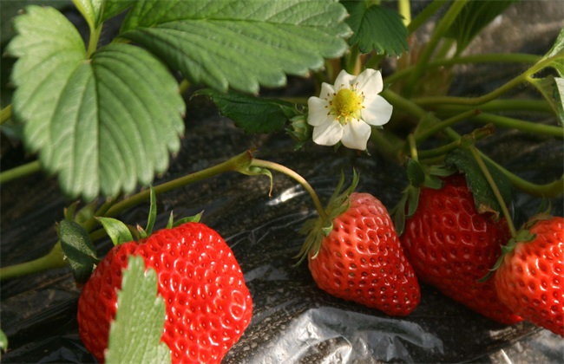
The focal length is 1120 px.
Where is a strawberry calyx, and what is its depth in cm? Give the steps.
Location: (327, 221)
Edges: (296, 265), (356, 171)
Span in the image = sqrt((356 - 296)^2 + (265 - 171)^2) = 112 px
Physical span ≈ 3.3 cm
Distance = focal length * physical span / span in the image = 1120 * 3.3 / 112 = 33.0 cm
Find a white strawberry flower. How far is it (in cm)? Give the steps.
Location: (349, 109)
Edges: (313, 138), (383, 82)
Span in the image = sqrt((383 - 313)^2 + (138 - 82)^2) = 90 px
Physical span ≈ 2.6 cm
Distance = focal length * physical span / span in the image = 1120 * 2.6 / 90 = 32.4 cm
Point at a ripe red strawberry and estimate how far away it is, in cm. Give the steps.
Location: (456, 247)
Edges: (429, 188), (498, 321)
Span in the image = sqrt((498 - 429)^2 + (321 - 188)^2) = 150 px
Physical span ≈ 4.5 cm
Distance = focal length * physical span / span in the image = 1120 * 4.5 / 150 = 33.6 cm
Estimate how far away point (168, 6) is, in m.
0.293
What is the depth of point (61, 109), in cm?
26.8
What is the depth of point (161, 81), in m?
0.278
